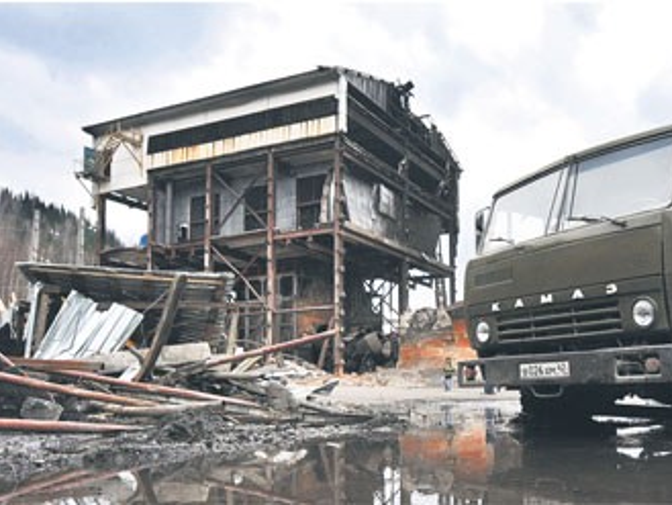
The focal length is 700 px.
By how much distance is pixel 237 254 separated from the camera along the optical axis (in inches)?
1028

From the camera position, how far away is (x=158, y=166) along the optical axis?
88.6ft

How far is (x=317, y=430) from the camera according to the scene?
23.0 feet

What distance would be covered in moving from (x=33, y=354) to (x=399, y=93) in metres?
17.8

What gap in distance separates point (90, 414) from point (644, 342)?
4.93m

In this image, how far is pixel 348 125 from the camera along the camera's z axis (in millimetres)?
24778

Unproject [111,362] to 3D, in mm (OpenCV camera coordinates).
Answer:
(-2708, 1361, 9287)

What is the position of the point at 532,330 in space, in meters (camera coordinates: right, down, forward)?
(1.61, 0.64, 5.59)

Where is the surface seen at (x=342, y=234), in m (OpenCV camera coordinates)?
(0.24, -0.58, 22.31)

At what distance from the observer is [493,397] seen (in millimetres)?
14498

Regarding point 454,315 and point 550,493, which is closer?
point 550,493

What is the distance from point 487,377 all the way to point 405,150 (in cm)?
2200

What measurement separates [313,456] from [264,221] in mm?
20438

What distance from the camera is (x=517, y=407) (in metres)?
10.6

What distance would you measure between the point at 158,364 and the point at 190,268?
1844 centimetres

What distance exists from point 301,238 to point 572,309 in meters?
18.1

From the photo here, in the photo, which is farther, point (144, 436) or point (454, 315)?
point (454, 315)

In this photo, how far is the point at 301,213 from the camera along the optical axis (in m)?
25.2

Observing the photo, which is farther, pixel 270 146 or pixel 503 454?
pixel 270 146

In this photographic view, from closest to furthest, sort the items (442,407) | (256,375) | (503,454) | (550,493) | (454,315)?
(550,493)
(503,454)
(256,375)
(442,407)
(454,315)

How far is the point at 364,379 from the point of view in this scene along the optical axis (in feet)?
68.1

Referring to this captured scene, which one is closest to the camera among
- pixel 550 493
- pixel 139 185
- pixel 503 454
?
pixel 550 493

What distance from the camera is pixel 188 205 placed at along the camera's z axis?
90.0ft
